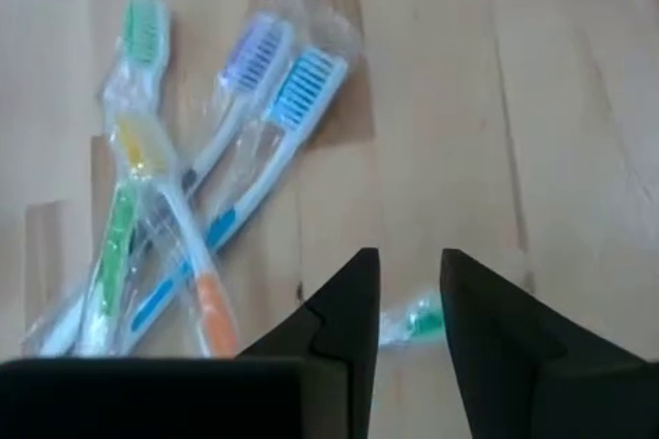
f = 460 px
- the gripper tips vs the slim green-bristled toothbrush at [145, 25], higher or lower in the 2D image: lower
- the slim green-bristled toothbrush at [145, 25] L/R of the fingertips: left
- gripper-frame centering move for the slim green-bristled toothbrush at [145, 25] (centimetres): left 10.2, then up 5.3
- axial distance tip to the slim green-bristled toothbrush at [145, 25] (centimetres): 10.1
